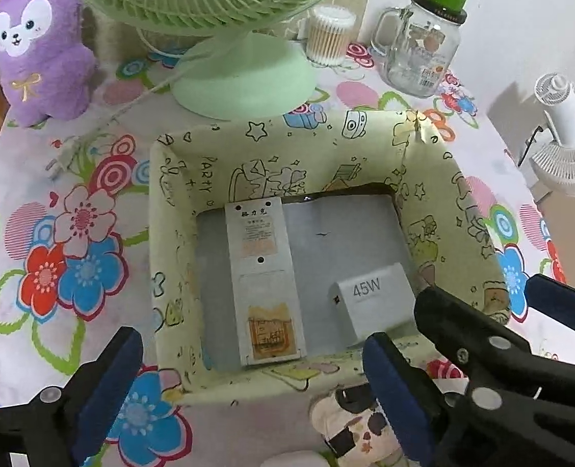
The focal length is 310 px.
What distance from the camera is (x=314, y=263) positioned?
247 millimetres

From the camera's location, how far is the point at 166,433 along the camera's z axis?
0.595 ft

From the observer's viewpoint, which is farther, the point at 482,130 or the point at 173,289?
the point at 482,130

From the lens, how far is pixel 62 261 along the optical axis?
0.226 metres

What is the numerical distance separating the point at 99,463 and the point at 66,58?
1.311 ft

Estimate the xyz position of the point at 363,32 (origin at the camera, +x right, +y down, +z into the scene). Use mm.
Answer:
(131, -319, 416)

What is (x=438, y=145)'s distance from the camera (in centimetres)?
20.1

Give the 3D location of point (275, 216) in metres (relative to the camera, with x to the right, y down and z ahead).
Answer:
(-0.009, -0.012, 0.233)

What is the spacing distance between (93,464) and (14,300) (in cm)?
16.6

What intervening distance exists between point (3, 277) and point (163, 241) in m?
0.223

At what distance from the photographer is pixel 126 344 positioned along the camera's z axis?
0.297 ft

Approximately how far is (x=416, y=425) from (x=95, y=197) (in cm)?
30.1

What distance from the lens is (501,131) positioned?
73.1 centimetres

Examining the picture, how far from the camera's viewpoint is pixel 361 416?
19.7cm

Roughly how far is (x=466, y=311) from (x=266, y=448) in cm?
17.7

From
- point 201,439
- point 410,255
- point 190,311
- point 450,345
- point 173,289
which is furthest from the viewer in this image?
point 410,255

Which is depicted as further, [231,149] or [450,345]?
[231,149]

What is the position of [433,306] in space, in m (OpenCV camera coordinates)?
(0.054, 0.026, 0.104)

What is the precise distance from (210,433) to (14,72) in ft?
1.349

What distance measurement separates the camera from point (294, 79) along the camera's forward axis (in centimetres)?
33.1

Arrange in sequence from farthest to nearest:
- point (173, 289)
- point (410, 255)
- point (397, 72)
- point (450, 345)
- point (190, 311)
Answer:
point (397, 72) > point (410, 255) > point (190, 311) > point (173, 289) > point (450, 345)

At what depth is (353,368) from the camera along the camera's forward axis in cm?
13.1
